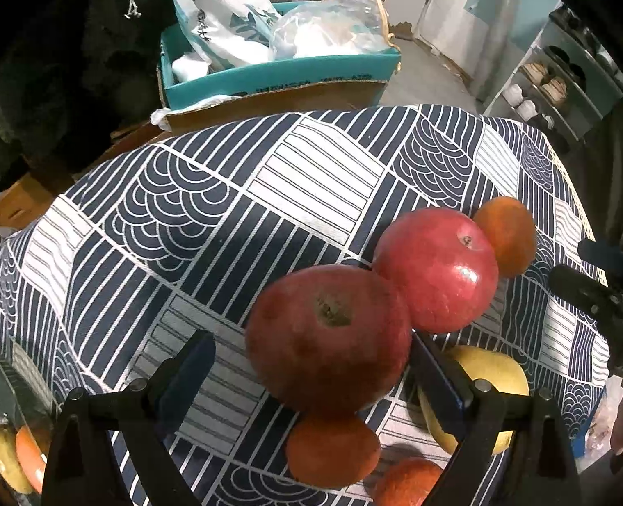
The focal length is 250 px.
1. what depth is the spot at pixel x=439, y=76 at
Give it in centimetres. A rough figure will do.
Looks like 97 centimetres.
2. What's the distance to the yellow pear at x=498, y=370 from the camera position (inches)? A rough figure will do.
It's about 4 inches away.
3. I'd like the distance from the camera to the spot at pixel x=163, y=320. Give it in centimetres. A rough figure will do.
Its depth is about 12 centimetres.
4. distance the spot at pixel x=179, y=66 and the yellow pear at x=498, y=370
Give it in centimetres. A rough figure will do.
Roughly 50 centimetres in a straight line.
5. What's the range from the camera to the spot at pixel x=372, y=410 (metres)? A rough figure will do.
The spot at pixel x=372, y=410 sits about 0.13 metres away.
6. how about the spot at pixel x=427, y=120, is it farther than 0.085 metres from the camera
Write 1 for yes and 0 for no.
1
